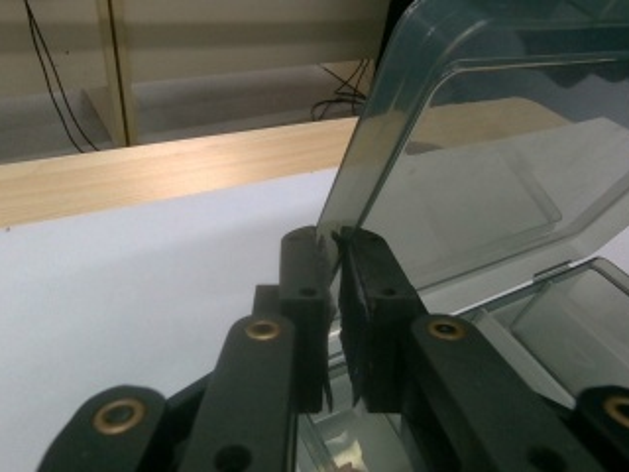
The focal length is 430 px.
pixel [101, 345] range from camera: 7.5 in
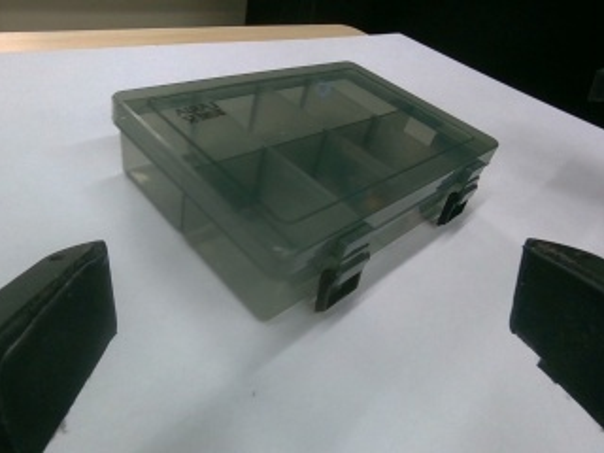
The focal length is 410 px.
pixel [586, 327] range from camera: 3.0 in
